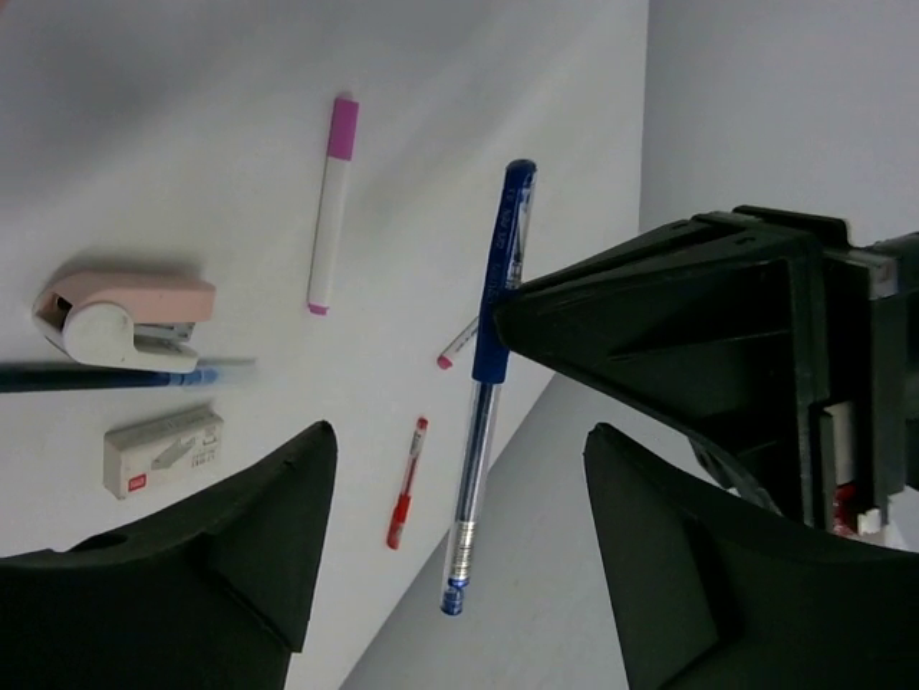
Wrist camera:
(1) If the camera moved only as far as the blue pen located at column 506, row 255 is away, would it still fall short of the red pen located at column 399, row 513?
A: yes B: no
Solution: A
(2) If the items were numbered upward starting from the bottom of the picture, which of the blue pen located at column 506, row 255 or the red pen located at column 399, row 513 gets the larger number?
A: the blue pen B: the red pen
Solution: A
